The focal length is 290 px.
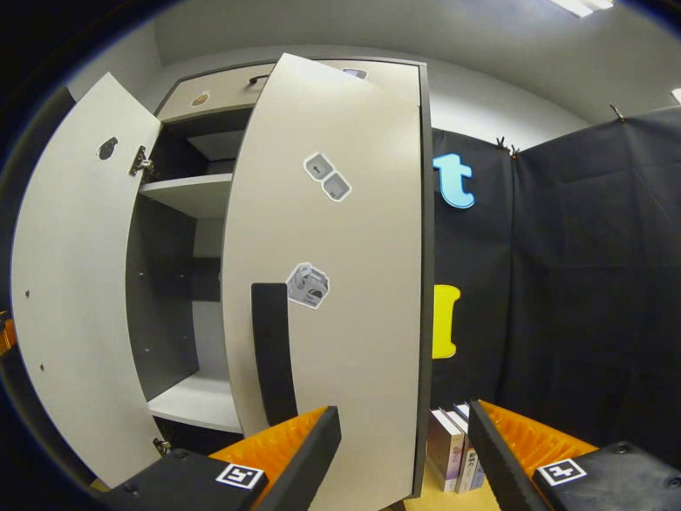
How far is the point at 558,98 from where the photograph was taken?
1282 mm

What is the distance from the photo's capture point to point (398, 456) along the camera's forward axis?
0.319 m

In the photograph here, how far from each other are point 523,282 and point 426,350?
870 mm

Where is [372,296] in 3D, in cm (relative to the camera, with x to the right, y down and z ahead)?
(3.9, 5.8, 33.9)

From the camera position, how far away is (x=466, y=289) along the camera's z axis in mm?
988

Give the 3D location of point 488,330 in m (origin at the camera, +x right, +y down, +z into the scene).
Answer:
(0.596, 0.341, 0.978)

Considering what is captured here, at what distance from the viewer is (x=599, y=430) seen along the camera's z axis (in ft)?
1.430

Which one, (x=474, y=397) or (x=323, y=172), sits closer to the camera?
(x=323, y=172)

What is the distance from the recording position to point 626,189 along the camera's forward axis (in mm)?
534

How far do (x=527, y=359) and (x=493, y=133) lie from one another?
1281mm

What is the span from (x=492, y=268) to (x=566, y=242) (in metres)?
0.335

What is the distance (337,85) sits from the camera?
350 millimetres

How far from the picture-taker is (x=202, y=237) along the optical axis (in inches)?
24.90

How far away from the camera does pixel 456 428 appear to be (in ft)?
1.496

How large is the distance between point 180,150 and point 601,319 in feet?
4.271

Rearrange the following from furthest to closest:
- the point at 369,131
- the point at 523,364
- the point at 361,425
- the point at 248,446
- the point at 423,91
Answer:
the point at 523,364
the point at 423,91
the point at 369,131
the point at 361,425
the point at 248,446

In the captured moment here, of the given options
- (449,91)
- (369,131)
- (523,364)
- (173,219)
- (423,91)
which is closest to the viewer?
(369,131)

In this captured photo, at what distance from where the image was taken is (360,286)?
33.5 cm

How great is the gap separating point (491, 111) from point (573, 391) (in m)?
1.653

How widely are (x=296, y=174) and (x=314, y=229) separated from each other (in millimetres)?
78

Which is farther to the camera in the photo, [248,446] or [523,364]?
[523,364]

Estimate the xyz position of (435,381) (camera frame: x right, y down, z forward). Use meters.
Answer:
(0.349, 0.549, 0.923)
